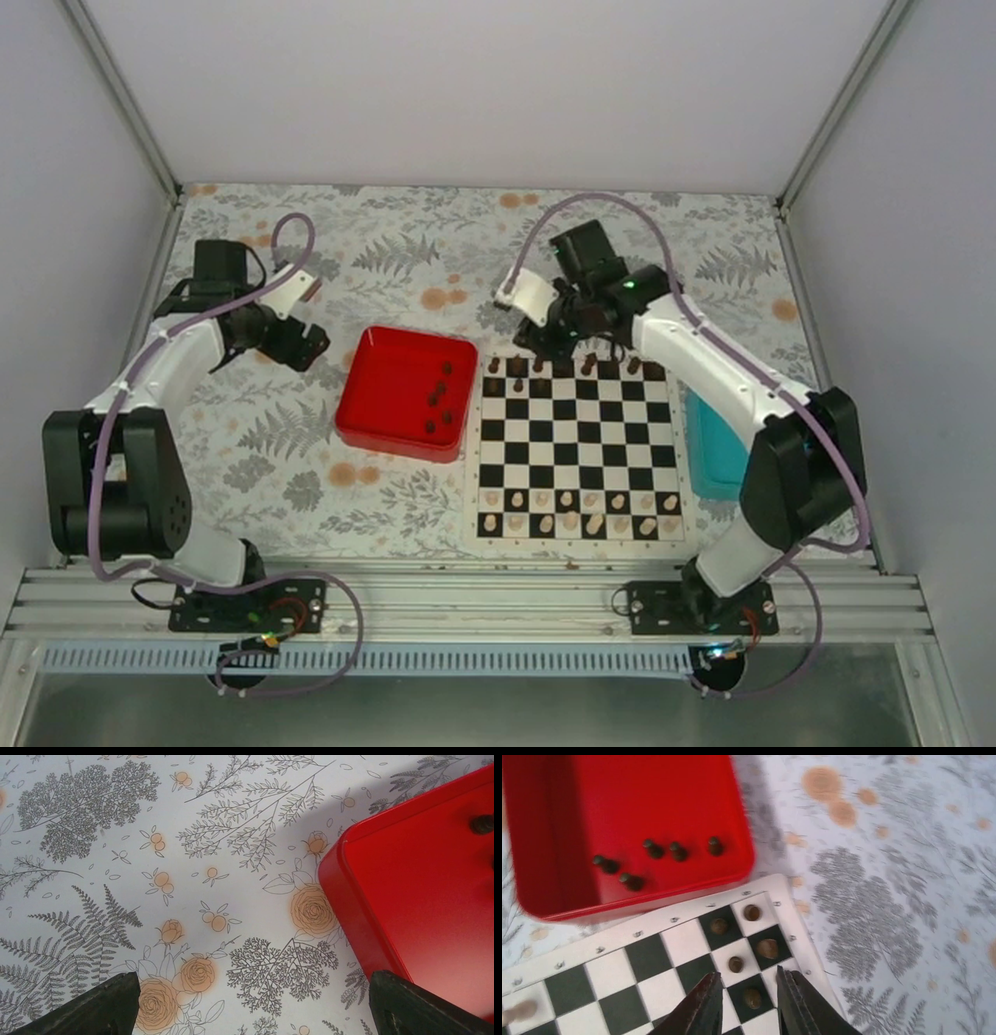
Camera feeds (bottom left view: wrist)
Would the gripper still be short of the red tray seen at column 419, row 888 after advancing 7.5 cm in the direction it points?
Options: No | Yes
Yes
Relative to where the hand is now, is the red tray seen at column 419, row 888 left or right?
Options: left | right
right
